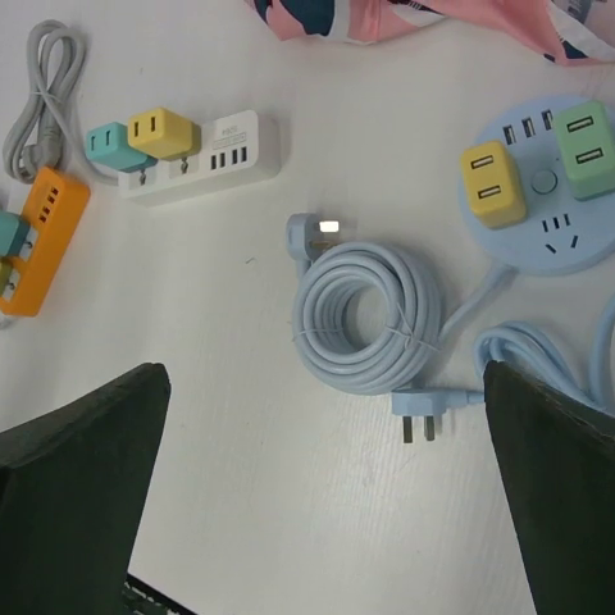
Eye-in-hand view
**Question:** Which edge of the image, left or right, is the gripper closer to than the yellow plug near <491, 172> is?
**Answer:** left

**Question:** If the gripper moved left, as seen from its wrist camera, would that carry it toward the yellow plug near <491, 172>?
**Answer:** no

